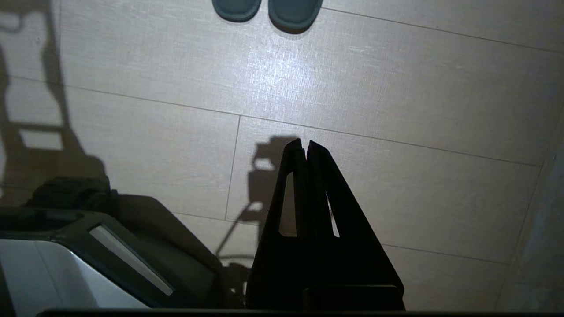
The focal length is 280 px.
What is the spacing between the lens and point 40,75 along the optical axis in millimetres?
478

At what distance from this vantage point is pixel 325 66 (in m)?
0.485

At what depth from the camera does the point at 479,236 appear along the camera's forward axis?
547mm

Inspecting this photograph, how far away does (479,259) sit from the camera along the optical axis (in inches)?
21.92

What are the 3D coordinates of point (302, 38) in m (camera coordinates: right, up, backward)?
(0.032, 0.199, -0.476)

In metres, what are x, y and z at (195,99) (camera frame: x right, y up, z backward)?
(-0.152, 0.100, -0.492)

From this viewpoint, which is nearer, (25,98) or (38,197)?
(38,197)

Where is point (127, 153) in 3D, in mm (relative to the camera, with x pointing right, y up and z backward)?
(-279, 7, -506)

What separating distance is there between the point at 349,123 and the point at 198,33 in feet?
0.972

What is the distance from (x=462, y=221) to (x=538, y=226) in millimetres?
155

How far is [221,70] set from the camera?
0.484m

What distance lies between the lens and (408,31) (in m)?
0.476

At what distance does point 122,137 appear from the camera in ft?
1.641

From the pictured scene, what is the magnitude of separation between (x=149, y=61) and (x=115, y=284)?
35.4 cm

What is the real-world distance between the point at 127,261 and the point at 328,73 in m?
0.400

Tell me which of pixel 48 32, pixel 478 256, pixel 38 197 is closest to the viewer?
pixel 38 197

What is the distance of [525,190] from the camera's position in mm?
532

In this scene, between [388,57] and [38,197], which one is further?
[388,57]

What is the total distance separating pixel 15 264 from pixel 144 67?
0.330 metres

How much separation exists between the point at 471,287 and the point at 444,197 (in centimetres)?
20.9

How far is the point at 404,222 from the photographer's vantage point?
538 mm

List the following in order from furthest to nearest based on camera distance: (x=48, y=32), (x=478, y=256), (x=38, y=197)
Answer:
(x=478, y=256) → (x=48, y=32) → (x=38, y=197)
